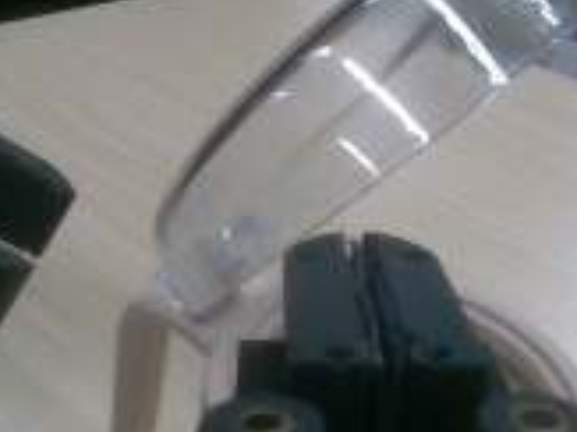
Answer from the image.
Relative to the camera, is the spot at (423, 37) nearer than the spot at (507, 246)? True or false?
True.
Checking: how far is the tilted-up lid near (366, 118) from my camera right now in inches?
Around 5.1 inches.
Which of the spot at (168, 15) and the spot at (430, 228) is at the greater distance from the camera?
The spot at (168, 15).
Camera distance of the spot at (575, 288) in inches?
Around 13.7 inches.
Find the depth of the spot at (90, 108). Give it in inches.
Around 16.9 inches.
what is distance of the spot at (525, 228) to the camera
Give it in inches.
Around 15.2 inches.
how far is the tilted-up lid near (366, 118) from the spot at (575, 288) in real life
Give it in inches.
Around 9.9 inches.
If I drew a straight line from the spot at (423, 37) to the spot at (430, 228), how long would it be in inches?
Around 9.9 inches.
